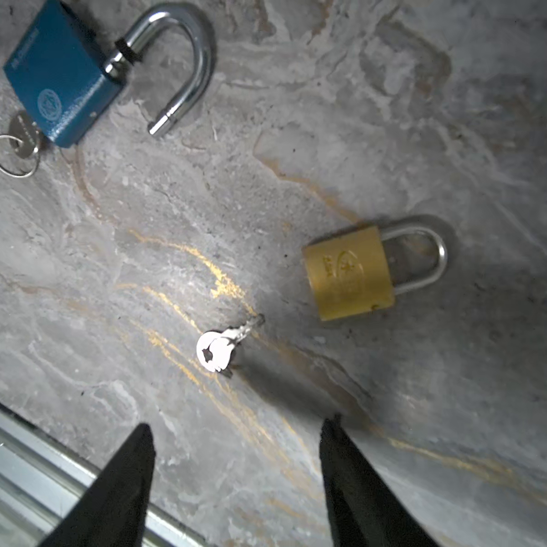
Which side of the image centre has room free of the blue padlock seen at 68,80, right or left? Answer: right
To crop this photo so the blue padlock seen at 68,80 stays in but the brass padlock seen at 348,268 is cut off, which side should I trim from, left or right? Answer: right
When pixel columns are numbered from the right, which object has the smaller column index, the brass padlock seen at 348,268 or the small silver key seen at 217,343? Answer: the brass padlock
